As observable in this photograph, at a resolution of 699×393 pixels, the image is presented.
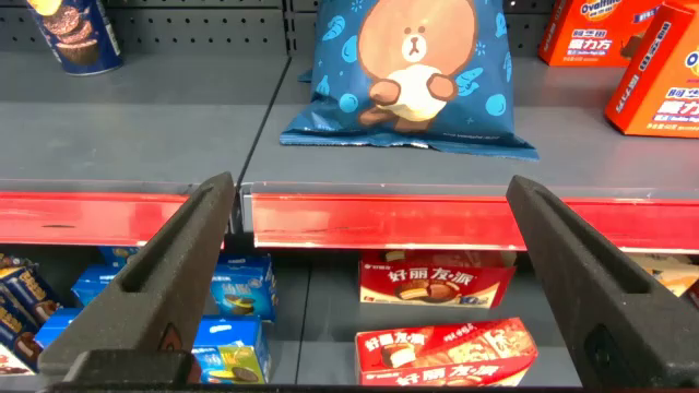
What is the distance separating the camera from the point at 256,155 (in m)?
0.307

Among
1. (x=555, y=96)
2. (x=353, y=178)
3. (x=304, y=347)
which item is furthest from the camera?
(x=304, y=347)

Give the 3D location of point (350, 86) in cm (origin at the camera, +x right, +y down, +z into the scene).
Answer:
(0.0, -9.1, 29.8)

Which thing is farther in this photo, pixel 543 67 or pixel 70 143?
pixel 543 67

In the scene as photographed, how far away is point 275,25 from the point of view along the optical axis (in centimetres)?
48.6

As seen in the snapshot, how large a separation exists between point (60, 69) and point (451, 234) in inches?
20.27

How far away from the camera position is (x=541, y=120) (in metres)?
0.362

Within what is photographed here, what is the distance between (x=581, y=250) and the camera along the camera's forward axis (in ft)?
0.293

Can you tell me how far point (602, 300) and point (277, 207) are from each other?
0.228 metres

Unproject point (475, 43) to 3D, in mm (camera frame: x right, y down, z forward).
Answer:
(104, -126, 296)

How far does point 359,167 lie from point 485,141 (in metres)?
0.120

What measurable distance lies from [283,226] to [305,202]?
0.089ft

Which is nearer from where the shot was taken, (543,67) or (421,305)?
(543,67)

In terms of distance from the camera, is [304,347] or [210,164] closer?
[210,164]

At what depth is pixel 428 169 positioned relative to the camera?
0.292m

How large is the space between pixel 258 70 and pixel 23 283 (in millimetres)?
488

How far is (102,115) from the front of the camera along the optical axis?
36.3 centimetres

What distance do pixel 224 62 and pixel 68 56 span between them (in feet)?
0.568

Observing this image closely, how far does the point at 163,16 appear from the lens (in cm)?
47.2

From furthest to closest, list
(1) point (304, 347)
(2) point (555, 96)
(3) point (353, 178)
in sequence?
1. (1) point (304, 347)
2. (2) point (555, 96)
3. (3) point (353, 178)

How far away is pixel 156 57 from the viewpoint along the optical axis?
0.491 metres

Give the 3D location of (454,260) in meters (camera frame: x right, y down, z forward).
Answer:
(0.173, 0.106, 0.592)

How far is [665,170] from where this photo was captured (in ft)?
0.965
